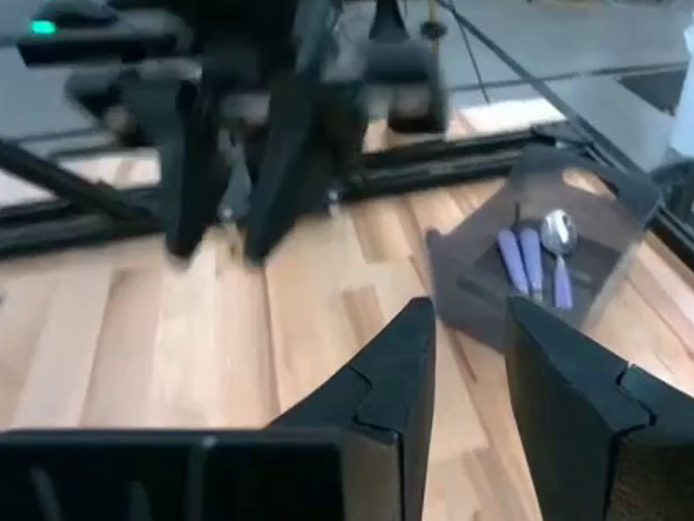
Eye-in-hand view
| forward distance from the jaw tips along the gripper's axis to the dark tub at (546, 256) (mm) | 379 |
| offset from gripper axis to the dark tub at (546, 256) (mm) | 104 to the right; 157 down |
